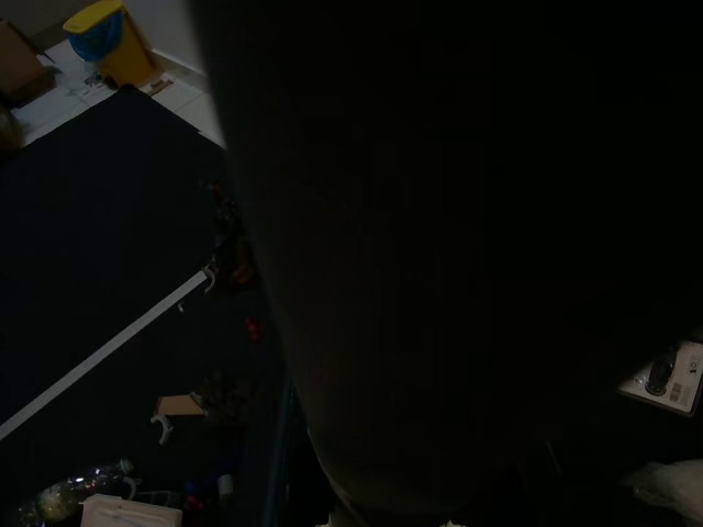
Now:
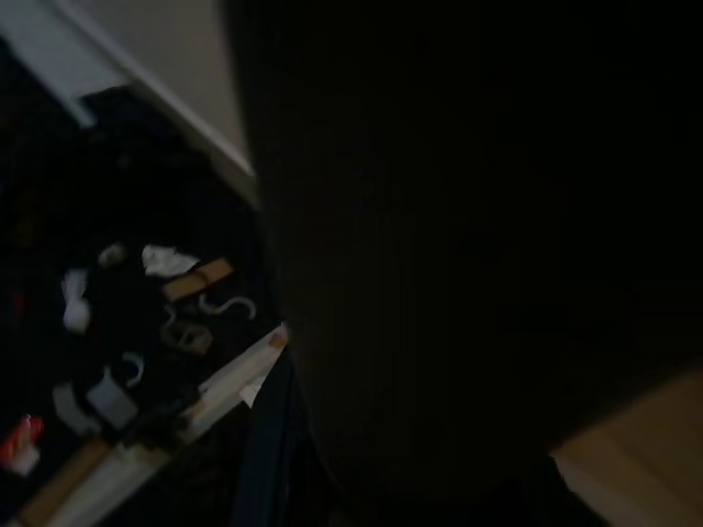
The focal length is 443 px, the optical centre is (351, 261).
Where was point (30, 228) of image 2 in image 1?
[246, 265]
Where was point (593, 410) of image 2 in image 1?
on the gripper
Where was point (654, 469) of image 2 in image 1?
out of view
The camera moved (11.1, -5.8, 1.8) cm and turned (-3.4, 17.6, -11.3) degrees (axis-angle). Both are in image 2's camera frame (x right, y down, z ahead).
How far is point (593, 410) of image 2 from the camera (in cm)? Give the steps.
In image 1: it moves with the camera, so can't triangulate
Estimated depth ≈ 5.7 cm
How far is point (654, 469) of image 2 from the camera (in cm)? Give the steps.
In image 1: out of view, so can't triangulate
Estimated depth ≈ 81.8 cm
